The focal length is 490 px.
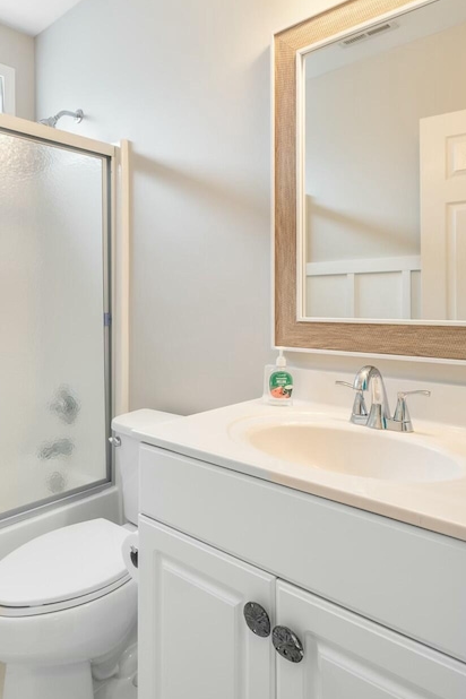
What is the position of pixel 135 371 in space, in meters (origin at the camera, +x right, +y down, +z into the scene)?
(-0.39, 0.08, 1.90)

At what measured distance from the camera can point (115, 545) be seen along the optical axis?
143 cm

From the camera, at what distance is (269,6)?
1345 millimetres

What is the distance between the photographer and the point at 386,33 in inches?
44.7

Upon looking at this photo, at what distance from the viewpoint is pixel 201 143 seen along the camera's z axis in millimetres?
1564

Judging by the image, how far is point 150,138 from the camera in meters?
1.73

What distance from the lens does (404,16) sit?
1101 millimetres

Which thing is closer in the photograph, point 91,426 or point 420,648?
point 420,648

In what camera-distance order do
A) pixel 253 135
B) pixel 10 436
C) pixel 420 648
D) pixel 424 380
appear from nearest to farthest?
pixel 420 648 < pixel 424 380 < pixel 253 135 < pixel 10 436

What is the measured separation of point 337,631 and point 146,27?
75.2 inches

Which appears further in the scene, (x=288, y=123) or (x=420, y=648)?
(x=288, y=123)

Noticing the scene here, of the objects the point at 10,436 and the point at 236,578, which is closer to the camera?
the point at 236,578

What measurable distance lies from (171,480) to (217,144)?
1068 millimetres

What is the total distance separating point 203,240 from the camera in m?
1.60

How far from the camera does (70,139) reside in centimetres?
174

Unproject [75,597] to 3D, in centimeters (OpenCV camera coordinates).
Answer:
(-38, 59, 119)

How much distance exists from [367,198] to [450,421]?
1.83 ft

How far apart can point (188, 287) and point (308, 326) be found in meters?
0.51

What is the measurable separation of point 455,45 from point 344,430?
870 mm

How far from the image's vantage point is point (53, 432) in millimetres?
1815

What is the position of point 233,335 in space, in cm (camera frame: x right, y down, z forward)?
(0, -5, 154)

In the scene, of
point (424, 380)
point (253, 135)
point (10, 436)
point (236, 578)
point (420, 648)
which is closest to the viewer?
point (420, 648)

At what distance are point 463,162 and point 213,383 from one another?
3.07 ft
